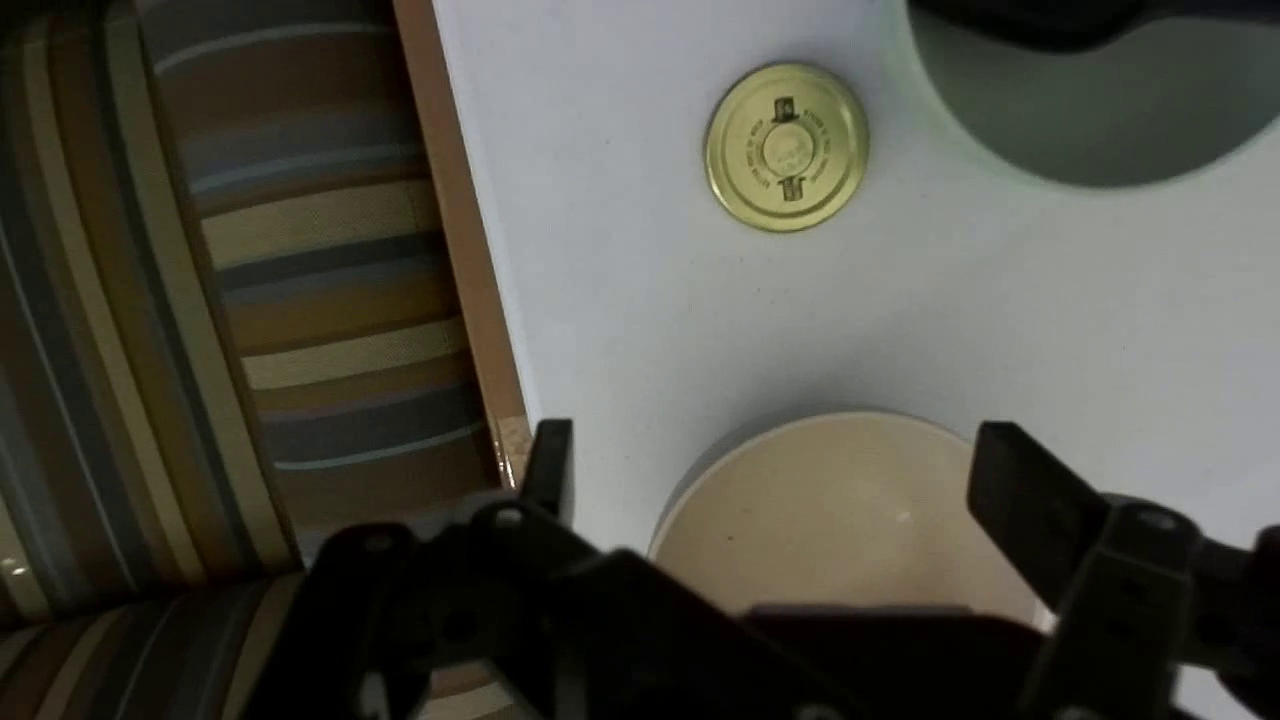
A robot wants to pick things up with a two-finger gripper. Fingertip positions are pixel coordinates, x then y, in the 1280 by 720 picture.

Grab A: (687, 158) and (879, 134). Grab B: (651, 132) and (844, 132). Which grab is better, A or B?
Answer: A

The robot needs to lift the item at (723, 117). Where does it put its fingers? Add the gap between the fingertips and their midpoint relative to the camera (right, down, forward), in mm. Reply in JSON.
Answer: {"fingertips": [[743, 244], [830, 51]], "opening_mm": 84, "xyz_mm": [58, -88, 304]}

